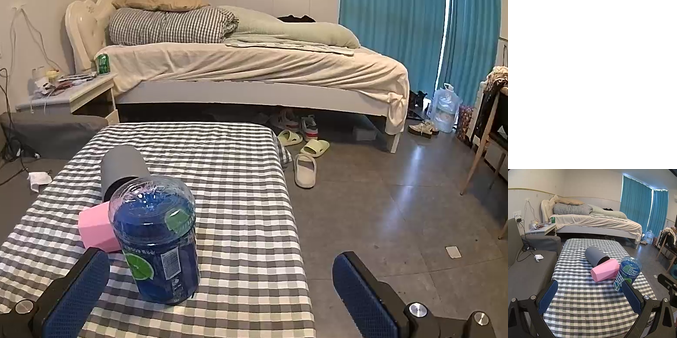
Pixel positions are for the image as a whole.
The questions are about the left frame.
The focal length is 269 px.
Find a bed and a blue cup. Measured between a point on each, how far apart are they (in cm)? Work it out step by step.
Bed: at (244, 68), depth ≈ 142.7 cm
Blue cup: at (157, 239), depth ≈ 19.3 cm
Difference across the image ≈ 66.8 cm
Depth difference = 142.7 − 19.3 = 123.4 cm
Total distance = √(difference across the image² + depth difference²) = √(66.8² + 123.4²) = 140.3 cm
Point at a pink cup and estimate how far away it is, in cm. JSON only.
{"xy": [93, 226], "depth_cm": 26.2}
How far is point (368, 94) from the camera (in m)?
1.371
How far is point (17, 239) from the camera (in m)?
0.290
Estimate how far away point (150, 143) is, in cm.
52.8
